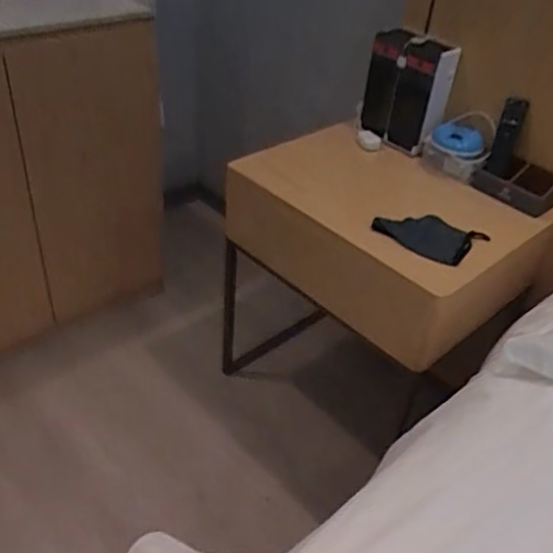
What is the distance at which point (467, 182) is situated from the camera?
1.273 meters

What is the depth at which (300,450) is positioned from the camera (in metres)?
1.450

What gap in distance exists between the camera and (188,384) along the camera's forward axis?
1532 mm

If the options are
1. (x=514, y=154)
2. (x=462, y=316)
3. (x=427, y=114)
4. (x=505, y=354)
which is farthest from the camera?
(x=427, y=114)

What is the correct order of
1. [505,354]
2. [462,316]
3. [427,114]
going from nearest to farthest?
[505,354], [462,316], [427,114]

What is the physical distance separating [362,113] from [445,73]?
0.245 meters

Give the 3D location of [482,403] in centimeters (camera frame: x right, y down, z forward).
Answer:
(28.3, 17.4, 82.2)

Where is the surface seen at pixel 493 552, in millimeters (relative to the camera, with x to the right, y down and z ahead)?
(227, 289, 625)

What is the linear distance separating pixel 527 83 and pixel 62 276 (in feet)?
3.752

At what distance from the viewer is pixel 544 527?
646mm

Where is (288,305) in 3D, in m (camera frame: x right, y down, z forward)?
(0.033, 0.078, 1.630)

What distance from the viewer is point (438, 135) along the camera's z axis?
131.5cm

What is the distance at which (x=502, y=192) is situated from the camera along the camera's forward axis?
123.9 cm

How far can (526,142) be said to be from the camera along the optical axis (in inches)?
50.49

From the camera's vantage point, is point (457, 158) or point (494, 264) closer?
point (494, 264)

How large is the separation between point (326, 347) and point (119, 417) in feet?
1.794

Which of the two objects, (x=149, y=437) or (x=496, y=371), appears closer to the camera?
(x=496, y=371)

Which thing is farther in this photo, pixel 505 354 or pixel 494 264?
pixel 494 264

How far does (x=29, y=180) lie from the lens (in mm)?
1238

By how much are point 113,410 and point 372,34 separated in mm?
1056

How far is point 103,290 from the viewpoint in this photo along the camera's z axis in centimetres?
149.7

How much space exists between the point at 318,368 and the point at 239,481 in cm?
34.1

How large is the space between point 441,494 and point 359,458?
76.9 cm
